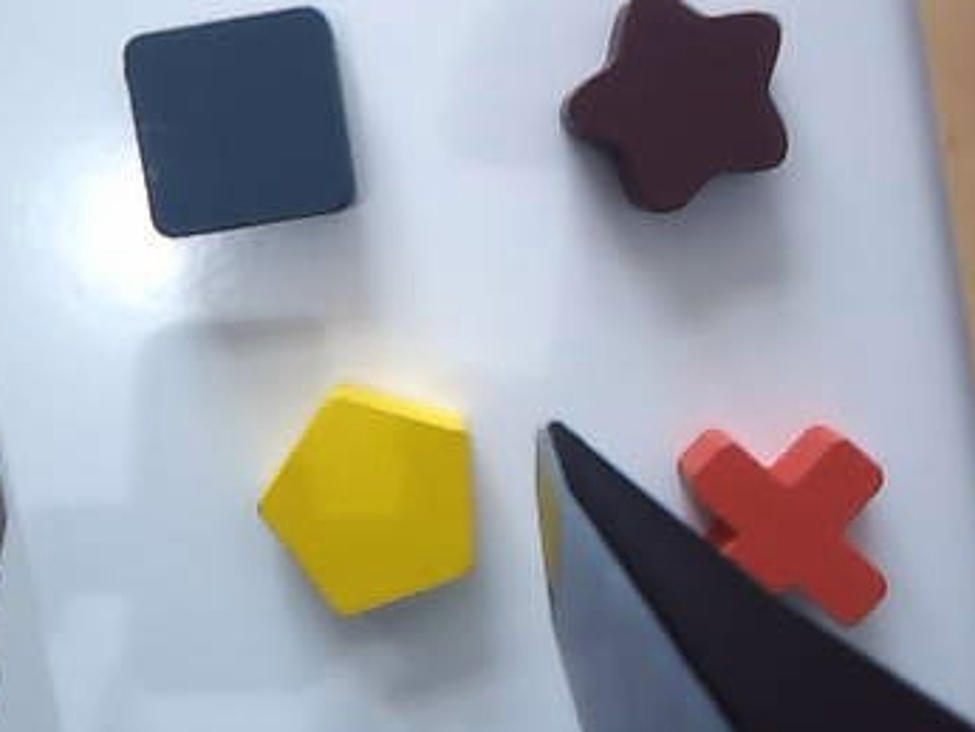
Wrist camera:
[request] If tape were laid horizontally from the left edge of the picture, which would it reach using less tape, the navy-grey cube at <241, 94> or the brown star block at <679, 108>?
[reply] the navy-grey cube
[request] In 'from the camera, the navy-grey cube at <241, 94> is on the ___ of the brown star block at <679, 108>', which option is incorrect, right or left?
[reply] right
